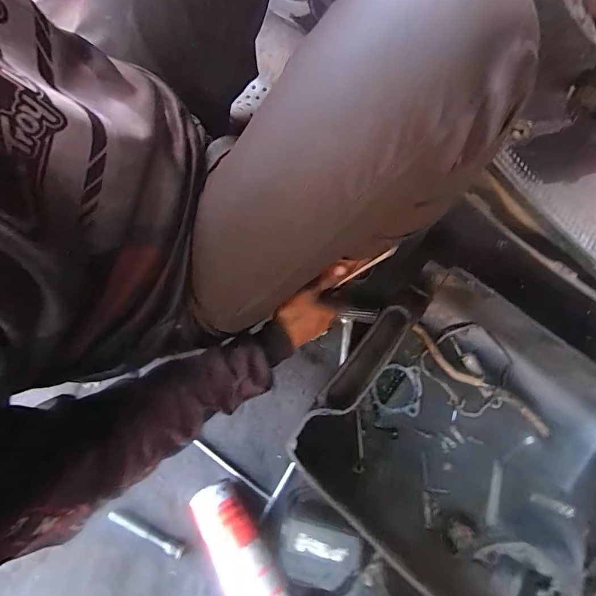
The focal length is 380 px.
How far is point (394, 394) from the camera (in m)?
0.639
